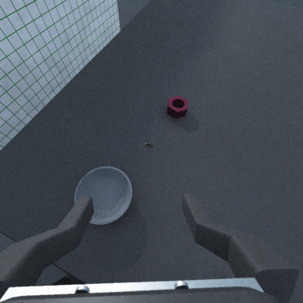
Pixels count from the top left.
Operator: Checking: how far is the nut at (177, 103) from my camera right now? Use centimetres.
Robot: approx. 32.3 centimetres
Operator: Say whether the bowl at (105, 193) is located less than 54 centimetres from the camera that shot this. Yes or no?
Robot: yes
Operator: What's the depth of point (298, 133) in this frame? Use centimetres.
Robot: approx. 31.5 centimetres
